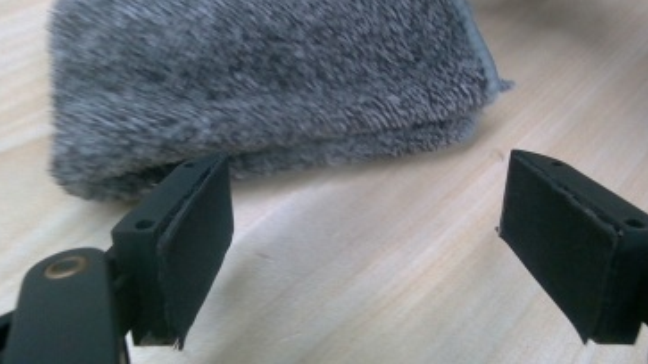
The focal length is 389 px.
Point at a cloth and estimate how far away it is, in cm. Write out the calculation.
Pixel: (256, 61)
Opposite edges: (52, 69), (495, 69)
Apparent size = 495 - 52 = 443 px
Real size ≈ 15.2 cm
Depth = focal length · real size / apparent size = 389 · 15.2 / 443 = 13.3 cm
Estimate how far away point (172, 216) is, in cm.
7.1
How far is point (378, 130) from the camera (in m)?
0.140
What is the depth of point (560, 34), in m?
0.196
